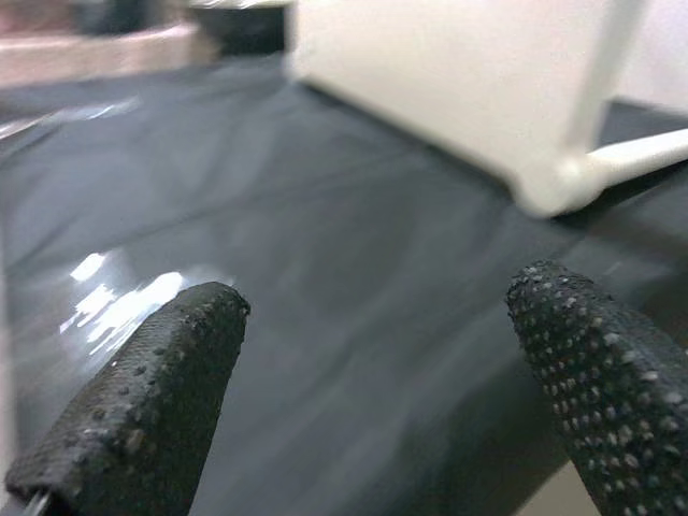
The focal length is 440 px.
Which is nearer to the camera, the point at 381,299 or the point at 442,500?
the point at 442,500

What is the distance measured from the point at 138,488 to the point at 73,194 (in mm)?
380

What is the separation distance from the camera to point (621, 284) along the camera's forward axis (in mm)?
295

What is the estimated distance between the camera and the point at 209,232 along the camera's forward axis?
0.33 metres

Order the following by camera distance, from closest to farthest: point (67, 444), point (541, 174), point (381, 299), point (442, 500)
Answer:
point (67, 444), point (442, 500), point (381, 299), point (541, 174)

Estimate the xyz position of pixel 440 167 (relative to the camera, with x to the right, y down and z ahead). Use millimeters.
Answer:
(92, -89, 432)

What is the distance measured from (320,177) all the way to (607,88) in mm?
240

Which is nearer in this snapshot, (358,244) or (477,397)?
(477,397)

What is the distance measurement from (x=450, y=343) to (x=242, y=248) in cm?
15.9

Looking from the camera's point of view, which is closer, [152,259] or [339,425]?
[339,425]

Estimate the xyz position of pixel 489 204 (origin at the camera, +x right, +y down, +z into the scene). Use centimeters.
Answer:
(12.2, -4.5, 37.4)

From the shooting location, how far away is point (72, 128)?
48.0cm

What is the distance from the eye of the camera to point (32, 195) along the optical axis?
14.32 inches

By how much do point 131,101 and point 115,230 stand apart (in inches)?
12.69

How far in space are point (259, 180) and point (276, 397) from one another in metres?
0.24

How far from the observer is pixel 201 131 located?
486mm

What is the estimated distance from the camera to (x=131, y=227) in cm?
33.0

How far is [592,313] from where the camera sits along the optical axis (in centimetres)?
7.5

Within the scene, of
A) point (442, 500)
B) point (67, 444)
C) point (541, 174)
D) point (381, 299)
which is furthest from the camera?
point (541, 174)

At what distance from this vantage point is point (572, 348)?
0.253 ft

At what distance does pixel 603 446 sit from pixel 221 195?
1.151 feet

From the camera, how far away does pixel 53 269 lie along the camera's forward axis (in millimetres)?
286

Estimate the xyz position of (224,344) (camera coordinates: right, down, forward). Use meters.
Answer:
(-0.024, 0.017, 0.085)
